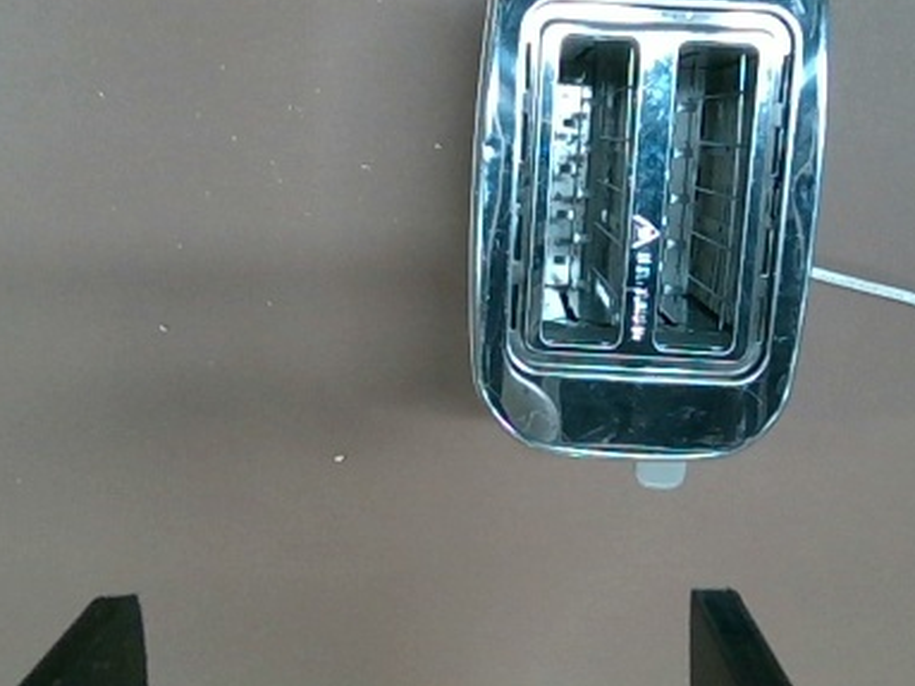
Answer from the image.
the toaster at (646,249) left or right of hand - Right
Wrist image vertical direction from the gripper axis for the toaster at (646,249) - Up
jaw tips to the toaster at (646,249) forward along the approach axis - 26 cm
